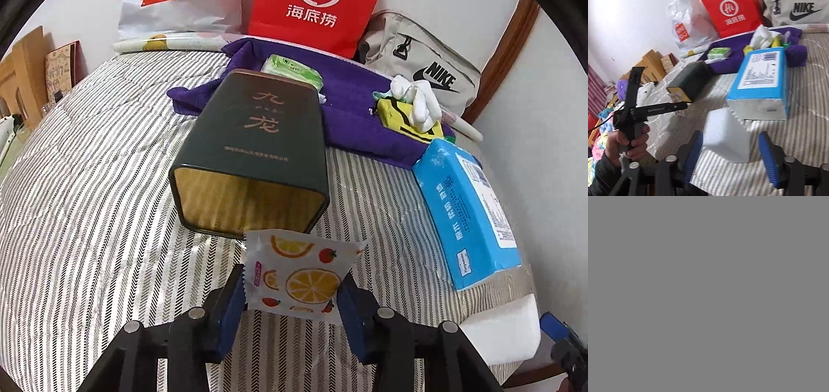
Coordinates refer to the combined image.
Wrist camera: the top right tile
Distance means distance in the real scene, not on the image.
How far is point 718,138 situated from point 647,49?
129.5cm

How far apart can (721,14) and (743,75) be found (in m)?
0.46

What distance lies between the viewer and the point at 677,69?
0.66 meters

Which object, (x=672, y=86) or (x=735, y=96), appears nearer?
(x=735, y=96)

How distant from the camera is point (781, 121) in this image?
188 millimetres

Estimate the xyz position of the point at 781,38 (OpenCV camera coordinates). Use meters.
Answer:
(0.200, -0.174, 0.300)

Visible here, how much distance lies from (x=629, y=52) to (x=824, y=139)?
1.80 m

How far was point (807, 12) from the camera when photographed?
291 millimetres

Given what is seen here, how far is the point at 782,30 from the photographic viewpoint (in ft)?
1.16

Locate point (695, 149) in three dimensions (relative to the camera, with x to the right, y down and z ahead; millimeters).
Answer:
(-11, 41, 99)

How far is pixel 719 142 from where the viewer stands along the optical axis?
0.13 meters

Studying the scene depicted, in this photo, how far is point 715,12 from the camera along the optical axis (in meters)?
0.52

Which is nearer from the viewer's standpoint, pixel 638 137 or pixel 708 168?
pixel 708 168

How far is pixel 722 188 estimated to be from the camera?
0.533ft

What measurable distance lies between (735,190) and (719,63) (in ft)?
1.04

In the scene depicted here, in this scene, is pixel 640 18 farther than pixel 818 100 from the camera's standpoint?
Yes

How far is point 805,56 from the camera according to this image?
220 millimetres

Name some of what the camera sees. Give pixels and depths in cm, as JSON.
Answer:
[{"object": "white sponge block", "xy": [725, 136], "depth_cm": 13.4}]
